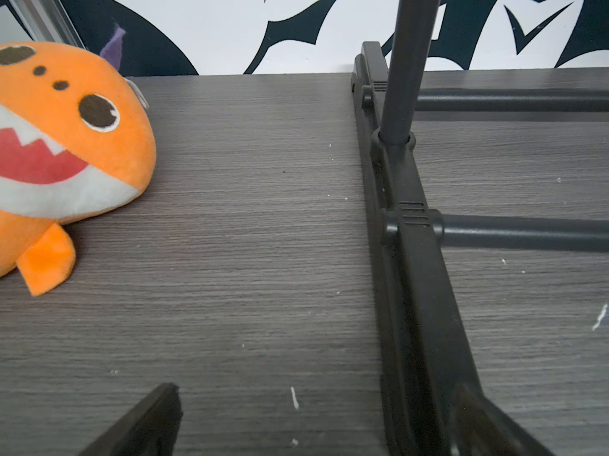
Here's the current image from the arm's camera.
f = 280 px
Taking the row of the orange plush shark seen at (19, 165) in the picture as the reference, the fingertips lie below it.
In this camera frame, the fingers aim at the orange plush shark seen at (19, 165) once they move up.
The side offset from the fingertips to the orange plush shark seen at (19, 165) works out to 17.0 centimetres left.
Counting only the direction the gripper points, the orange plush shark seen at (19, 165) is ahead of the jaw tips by 10.4 centimetres.
